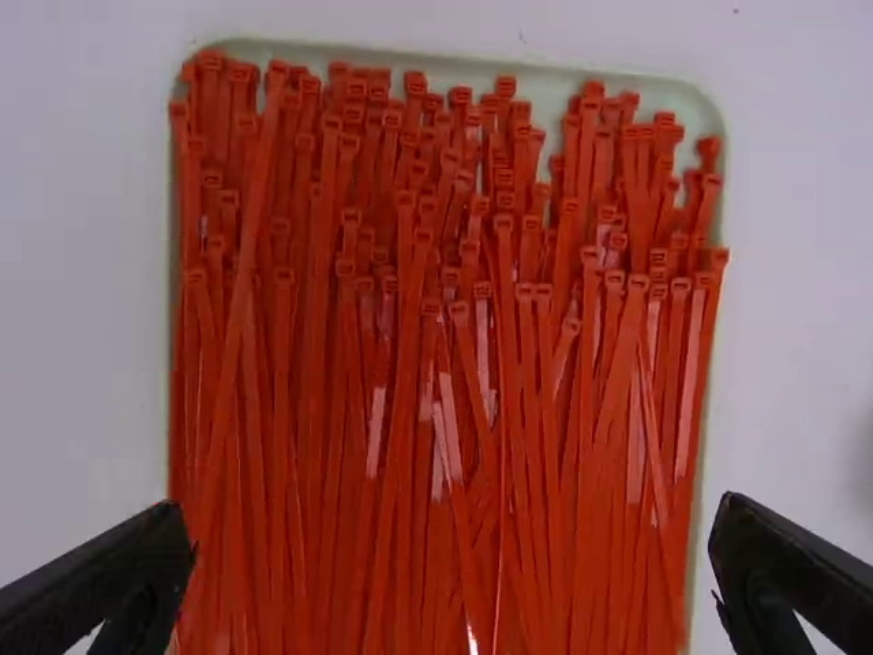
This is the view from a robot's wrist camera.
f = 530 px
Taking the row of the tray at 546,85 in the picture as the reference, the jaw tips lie below it.
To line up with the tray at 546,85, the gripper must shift right.
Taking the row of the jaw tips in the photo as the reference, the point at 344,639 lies below it.
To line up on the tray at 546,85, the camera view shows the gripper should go up.
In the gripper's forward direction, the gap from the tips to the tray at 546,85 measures 0.21m.
